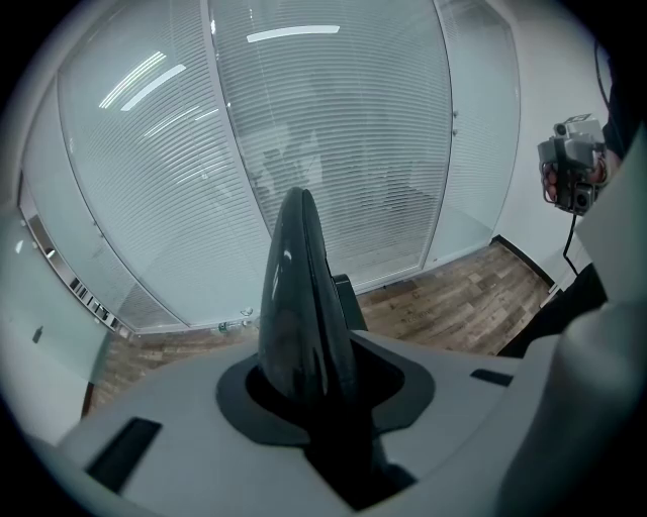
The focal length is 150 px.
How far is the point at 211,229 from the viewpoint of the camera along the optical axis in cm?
66.9

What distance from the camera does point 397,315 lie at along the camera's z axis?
1.029 m

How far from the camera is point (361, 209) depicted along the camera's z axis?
0.811m

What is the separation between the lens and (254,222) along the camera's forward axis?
2.292 ft

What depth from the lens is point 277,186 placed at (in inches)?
25.40

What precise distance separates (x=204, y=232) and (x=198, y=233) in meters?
0.038

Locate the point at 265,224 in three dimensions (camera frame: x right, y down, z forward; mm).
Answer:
(-297, -170, 723)

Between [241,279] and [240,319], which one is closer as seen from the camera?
[241,279]

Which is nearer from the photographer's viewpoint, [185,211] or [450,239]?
[185,211]

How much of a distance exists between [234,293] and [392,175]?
1.232 m

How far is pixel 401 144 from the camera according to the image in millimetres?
625

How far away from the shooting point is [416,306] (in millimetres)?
1051

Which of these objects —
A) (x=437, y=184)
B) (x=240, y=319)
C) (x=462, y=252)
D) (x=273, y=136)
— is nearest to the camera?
(x=273, y=136)

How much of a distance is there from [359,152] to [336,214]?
329mm

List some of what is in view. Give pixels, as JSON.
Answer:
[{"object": "curved backrest", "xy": [295, 293]}]

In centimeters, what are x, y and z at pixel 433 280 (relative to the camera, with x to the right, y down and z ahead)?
(96.3, 19.3, 119.0)

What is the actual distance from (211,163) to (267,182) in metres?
0.260

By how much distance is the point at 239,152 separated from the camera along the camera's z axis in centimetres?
50.4
